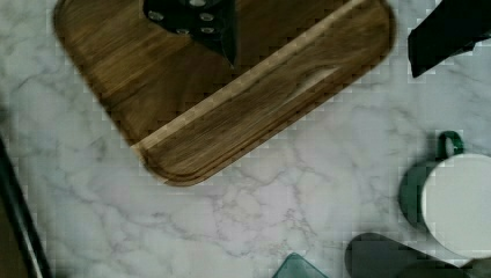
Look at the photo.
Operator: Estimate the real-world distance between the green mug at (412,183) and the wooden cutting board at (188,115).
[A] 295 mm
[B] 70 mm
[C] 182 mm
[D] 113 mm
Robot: A
